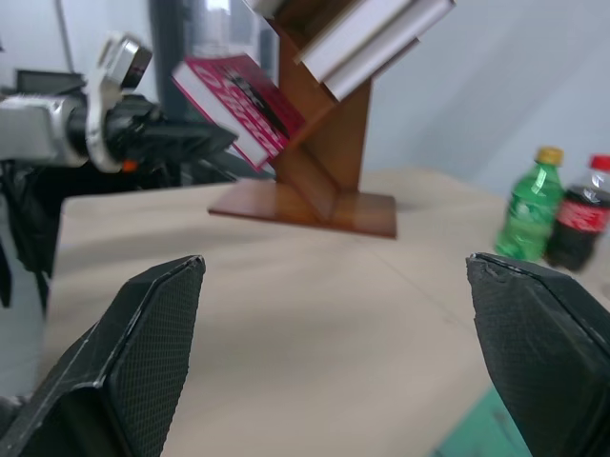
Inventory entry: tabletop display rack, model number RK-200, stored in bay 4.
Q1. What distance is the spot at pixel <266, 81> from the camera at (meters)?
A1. 0.609 m

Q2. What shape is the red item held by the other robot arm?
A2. It is a rectangular block, like a thick book.

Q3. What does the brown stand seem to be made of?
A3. It seems to be made of wood.

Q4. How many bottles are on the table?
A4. Two bottles

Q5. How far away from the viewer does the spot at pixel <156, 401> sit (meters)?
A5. 0.070 m

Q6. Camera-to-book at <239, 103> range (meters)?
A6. 0.506 m

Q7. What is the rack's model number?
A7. RK-200

